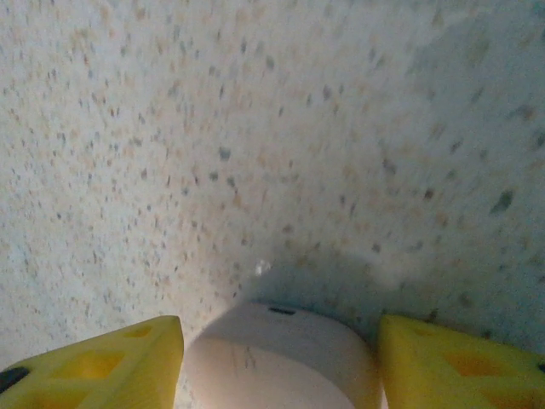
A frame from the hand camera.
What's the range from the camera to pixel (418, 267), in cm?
8.4 cm

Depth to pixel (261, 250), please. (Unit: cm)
10.6 cm

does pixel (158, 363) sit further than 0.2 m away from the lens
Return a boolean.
false

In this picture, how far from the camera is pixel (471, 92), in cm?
6.7 cm

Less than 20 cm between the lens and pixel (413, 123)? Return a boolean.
true

